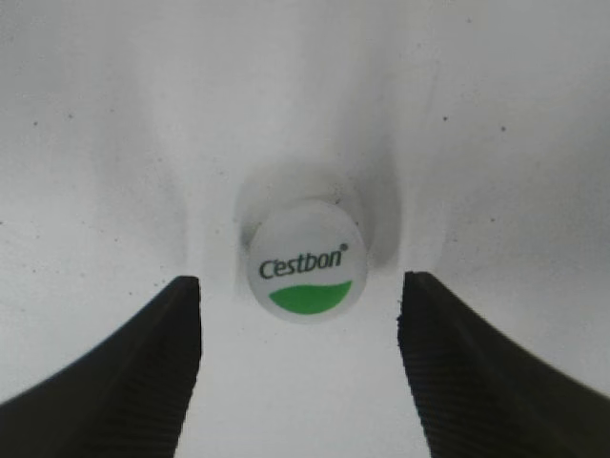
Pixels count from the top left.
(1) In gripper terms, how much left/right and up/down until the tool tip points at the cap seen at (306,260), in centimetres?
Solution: Right by 0.1 cm, then up by 1.5 cm.
